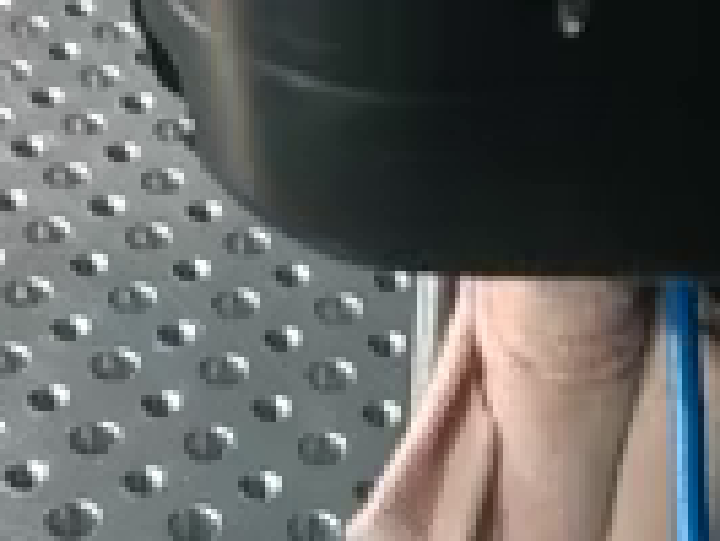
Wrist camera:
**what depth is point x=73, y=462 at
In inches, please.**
11.5 in.

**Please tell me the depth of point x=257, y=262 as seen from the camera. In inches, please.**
13.4 in.

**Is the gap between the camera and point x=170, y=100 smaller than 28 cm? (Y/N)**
N.

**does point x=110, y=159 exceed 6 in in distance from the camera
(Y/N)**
Y.

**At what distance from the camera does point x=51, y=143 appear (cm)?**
37.3 cm.

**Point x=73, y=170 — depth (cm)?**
36.7 cm.

